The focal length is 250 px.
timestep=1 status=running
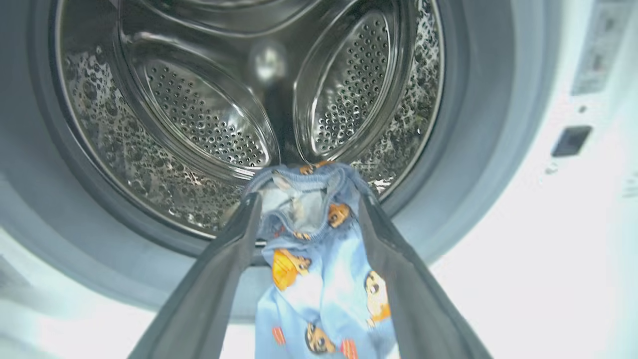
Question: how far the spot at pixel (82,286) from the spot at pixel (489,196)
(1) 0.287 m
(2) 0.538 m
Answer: 1

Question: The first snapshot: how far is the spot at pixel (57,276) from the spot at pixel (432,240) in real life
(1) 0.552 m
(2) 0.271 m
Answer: 2

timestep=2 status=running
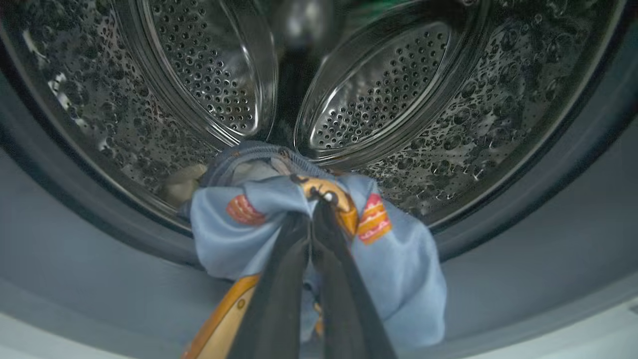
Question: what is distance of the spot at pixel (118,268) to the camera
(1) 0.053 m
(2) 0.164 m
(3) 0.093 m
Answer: 2

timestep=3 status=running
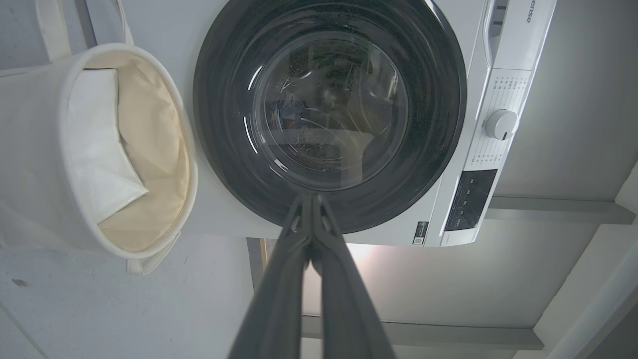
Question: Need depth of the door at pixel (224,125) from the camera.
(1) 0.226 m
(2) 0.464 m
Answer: 2

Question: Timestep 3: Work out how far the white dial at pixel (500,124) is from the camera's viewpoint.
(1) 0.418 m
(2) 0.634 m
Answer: 1

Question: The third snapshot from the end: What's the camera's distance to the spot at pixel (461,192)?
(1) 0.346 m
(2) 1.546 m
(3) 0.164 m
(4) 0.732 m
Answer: 3

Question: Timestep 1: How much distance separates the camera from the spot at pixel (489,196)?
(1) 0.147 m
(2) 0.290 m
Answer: 1

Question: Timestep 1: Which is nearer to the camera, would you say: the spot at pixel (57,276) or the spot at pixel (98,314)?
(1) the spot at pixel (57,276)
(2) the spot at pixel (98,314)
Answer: 1

